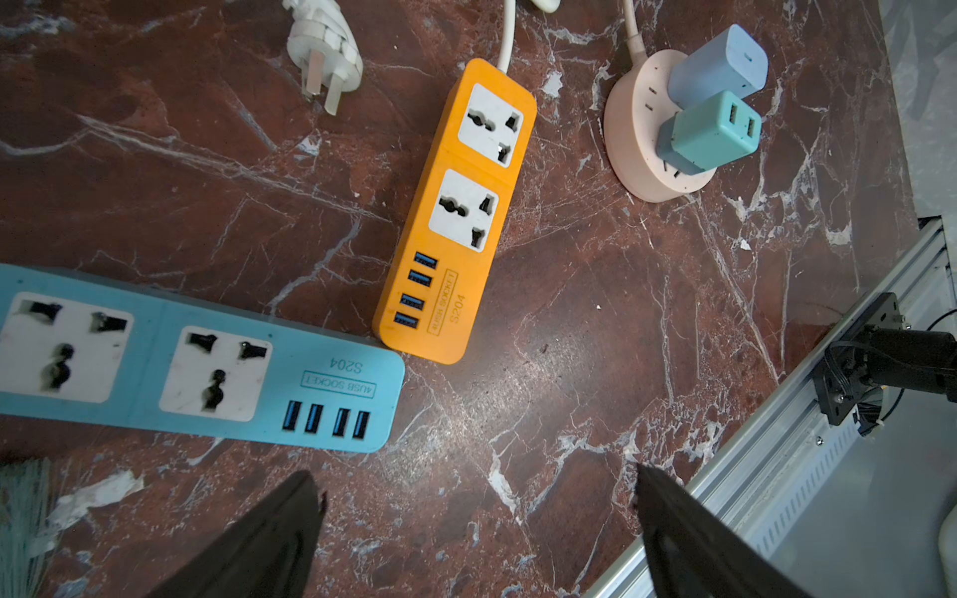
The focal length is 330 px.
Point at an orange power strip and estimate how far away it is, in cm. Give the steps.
Pixel: (454, 218)
Edge pixels: (413, 354), (501, 73)
Span in the image = √((501 - 413)² + (354 - 73)²) = 294 px
Actual span ≈ 15.8 cm
Depth = focal length × actual span / span in the image = 330 × 15.8 / 294 = 17.7 cm
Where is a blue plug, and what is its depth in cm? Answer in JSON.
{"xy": [718, 68], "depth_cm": 21.8}
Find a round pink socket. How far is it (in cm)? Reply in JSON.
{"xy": [629, 118], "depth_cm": 23.9}
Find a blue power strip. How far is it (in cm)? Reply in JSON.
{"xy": [155, 357], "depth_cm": 13.5}
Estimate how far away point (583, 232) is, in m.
0.255
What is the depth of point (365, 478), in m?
0.194
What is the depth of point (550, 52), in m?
0.244
